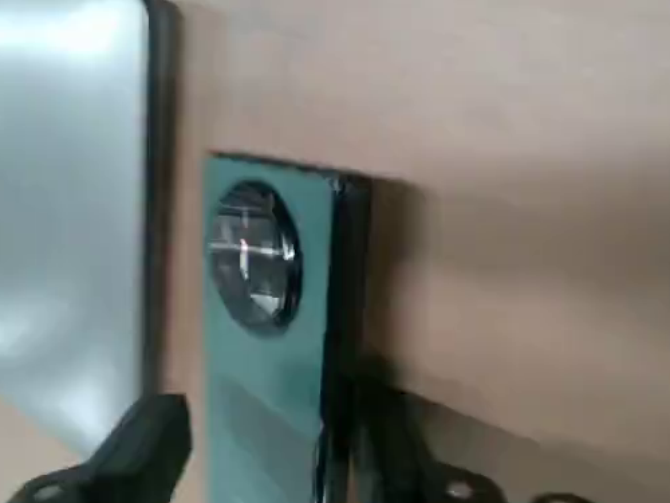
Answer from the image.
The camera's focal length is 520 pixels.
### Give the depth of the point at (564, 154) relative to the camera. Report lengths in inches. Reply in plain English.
Along the camera's viewing axis, the point at (564, 154) is 4.9 in out.

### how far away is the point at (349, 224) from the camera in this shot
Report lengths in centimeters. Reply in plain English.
The depth of the point at (349, 224) is 13.3 cm.

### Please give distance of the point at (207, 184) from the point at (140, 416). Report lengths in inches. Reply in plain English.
Going straight from the point at (207, 184) to the point at (140, 416) covers 3.0 in.

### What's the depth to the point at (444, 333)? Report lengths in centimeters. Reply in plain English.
From the lens, the point at (444, 333) is about 14.9 cm away.

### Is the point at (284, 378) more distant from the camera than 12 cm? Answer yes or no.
Yes.

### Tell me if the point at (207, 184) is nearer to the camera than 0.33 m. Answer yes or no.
Yes.

